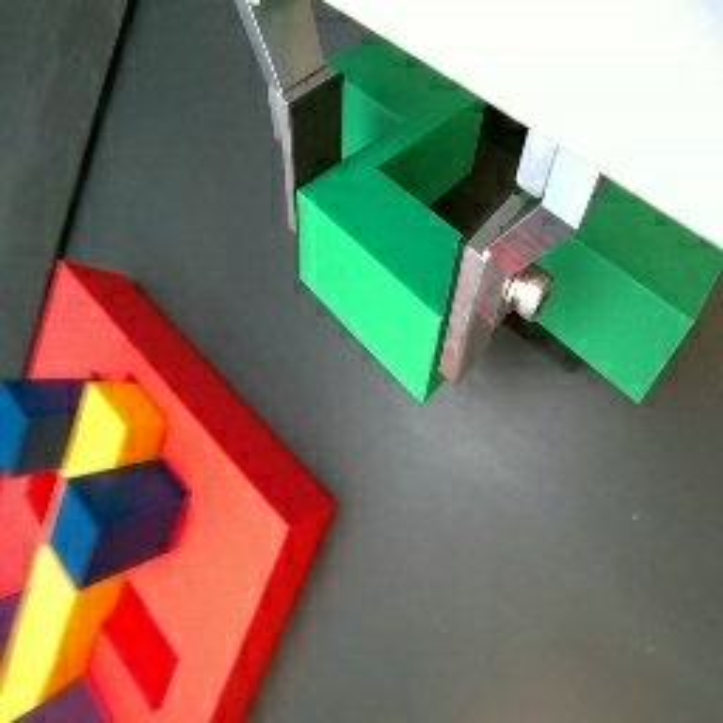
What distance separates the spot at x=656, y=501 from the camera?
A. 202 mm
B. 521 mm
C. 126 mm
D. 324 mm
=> A
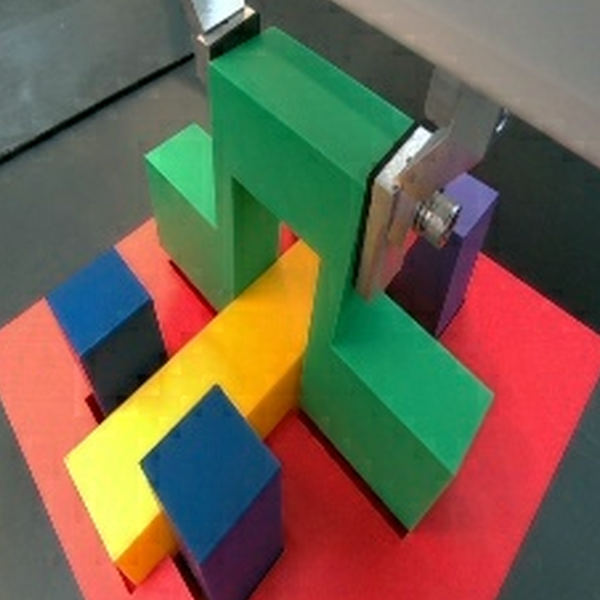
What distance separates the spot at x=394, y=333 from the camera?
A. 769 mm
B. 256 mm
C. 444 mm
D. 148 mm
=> D
